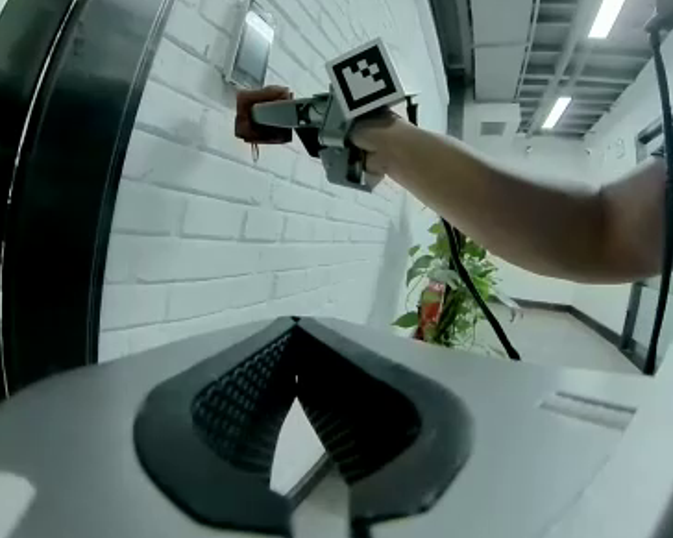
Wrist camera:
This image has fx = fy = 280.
Can you tell how far the spot at pixel column 259, row 248 is from the camera (inches)? Number only. 21
Who is nearer to the camera, the spot at pixel column 228, row 189 or the cloth @ column 276, row 135? cloth @ column 276, row 135
Quick one: the spot at pixel column 237, row 65 or the spot at pixel column 389, row 117, which is farther out from the camera? spot at pixel column 237, row 65
